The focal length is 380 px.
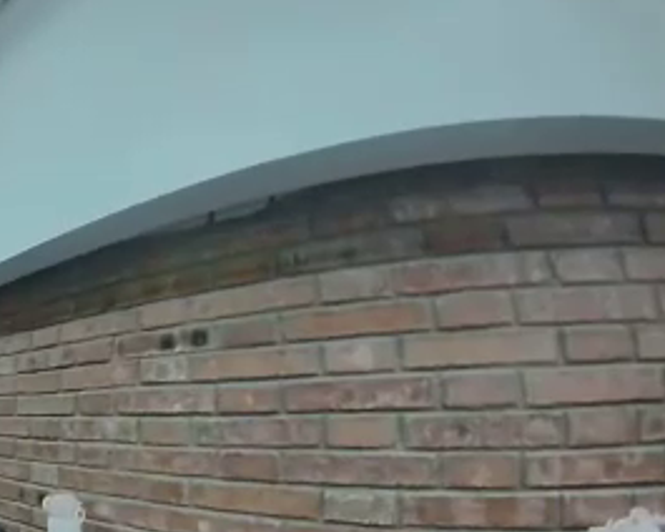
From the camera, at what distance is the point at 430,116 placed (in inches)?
22.87

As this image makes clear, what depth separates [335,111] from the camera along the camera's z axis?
0.61 metres

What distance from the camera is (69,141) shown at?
74.4 centimetres

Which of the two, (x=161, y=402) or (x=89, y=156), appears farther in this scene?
(x=89, y=156)

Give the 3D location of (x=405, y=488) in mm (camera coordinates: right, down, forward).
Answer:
(132, 322, 536)

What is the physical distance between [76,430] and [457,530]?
2.567 ft

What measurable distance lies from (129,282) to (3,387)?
1.687ft

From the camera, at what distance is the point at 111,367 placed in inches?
26.88

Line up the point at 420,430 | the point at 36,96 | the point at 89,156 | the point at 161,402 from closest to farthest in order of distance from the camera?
the point at 420,430
the point at 161,402
the point at 89,156
the point at 36,96

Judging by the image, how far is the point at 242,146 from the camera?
623 millimetres

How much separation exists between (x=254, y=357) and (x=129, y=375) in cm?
28.1

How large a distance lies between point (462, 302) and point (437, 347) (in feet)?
0.26

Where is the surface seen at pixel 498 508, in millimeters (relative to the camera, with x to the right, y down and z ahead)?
(272, 327, 507)

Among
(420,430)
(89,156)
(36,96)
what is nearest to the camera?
(420,430)

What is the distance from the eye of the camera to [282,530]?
526mm

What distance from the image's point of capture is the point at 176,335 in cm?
68.3

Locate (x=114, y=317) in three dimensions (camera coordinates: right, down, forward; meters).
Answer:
(-0.461, 0.091, 0.724)

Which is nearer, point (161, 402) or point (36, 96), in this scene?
point (161, 402)

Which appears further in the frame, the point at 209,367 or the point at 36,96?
the point at 36,96

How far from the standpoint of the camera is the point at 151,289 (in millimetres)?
728

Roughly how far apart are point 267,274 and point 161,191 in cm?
23.6

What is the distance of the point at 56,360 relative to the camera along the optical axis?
0.72 meters

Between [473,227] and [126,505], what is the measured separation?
82.0cm
